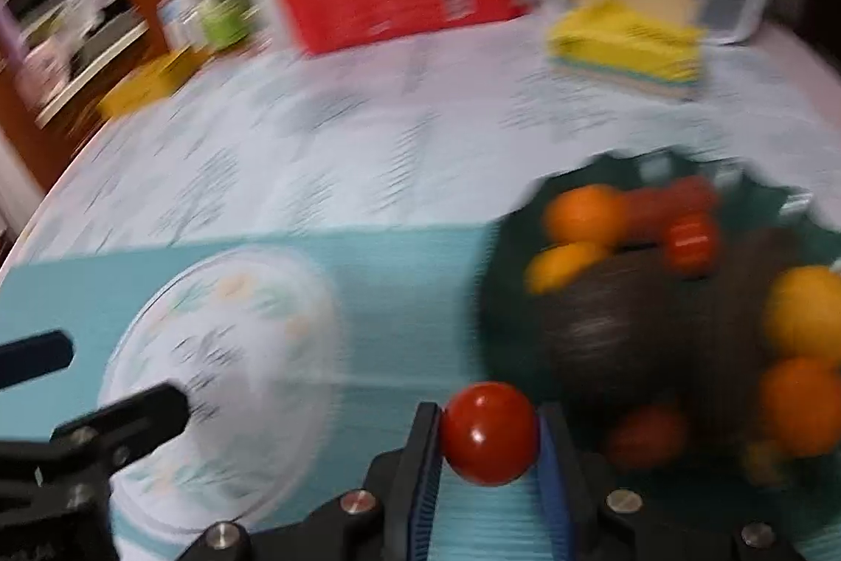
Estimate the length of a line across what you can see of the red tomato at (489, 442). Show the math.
Physical size ≈ 2.8 cm
Edges: (489, 381), (489, 486)
Size in pixels = 486 - 381 = 105 px
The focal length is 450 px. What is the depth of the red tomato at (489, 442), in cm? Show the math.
Distance from the camera = focal length · physical size / size in pixels = 450 · 2.8 / 105 = 12.0 cm
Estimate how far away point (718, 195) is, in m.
0.258
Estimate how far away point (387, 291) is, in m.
0.260
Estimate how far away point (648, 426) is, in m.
0.172
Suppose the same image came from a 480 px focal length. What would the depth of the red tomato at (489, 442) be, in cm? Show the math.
Distance from the camera = focal length · physical size / size in pixels = 480 · 2.8 / 105 = 12.8 cm
